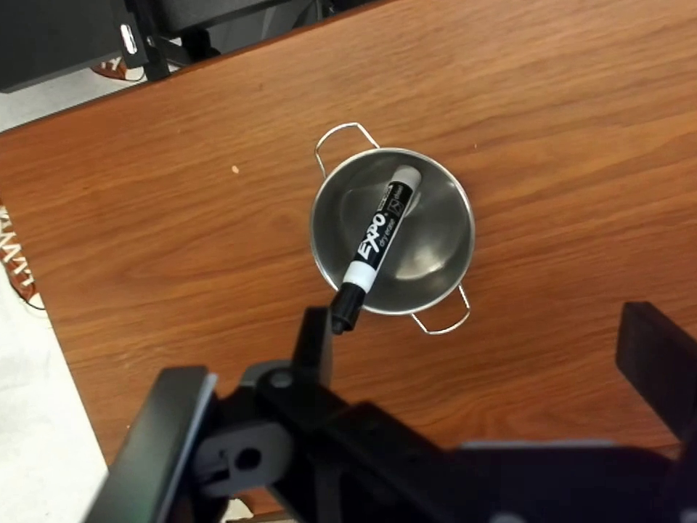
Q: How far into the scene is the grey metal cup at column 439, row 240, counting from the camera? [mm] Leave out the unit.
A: 364
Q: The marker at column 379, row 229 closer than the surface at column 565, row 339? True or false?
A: True
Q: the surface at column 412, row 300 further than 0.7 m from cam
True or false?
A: False
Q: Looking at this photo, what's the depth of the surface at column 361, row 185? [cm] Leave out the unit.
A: 36.5
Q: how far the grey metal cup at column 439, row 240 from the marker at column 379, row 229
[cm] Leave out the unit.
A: 6.7
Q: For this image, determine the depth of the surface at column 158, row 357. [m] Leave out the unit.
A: 0.440
